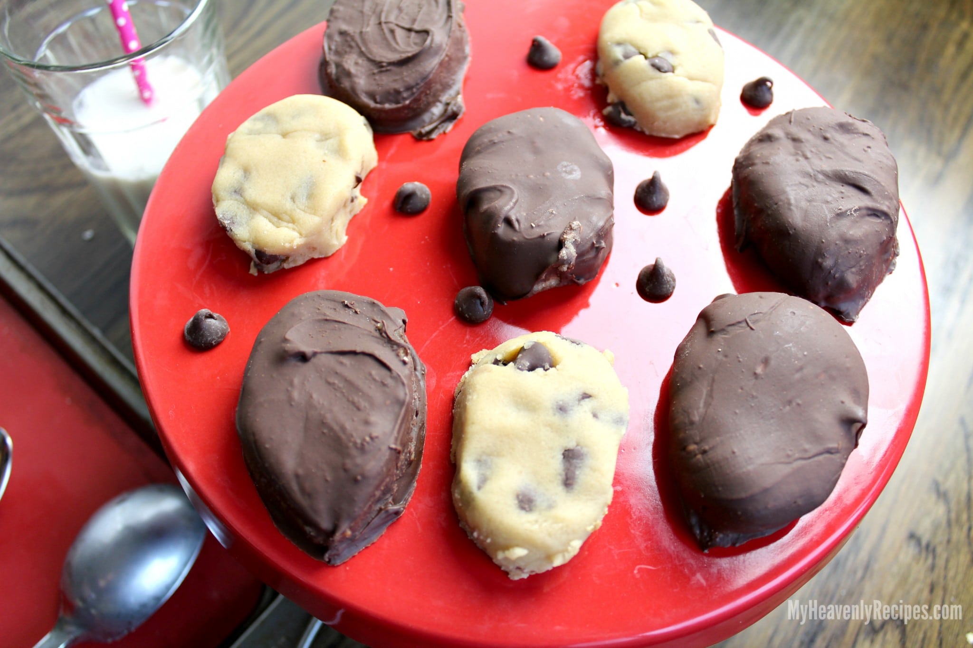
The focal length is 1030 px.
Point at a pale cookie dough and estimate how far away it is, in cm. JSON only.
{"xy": [536, 448], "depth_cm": 25.8}
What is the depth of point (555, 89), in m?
0.333
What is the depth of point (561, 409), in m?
0.262
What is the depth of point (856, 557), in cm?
34.1
